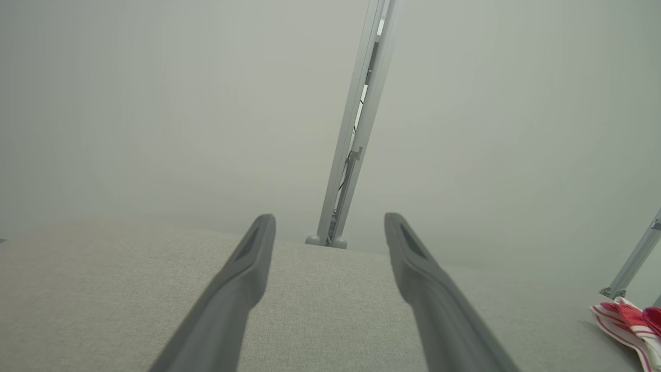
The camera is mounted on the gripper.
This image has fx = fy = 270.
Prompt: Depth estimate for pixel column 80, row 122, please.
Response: Around 62.7 cm.

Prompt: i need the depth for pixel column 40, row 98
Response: Around 60.4 cm.

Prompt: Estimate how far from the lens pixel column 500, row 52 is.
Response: Around 65.2 cm.

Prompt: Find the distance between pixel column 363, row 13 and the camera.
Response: Around 60.7 cm.

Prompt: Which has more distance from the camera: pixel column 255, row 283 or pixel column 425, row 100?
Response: Pixel column 425, row 100.

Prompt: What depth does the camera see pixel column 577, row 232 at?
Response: Around 80.3 cm.

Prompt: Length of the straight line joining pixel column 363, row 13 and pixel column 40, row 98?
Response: Around 75.2 cm.

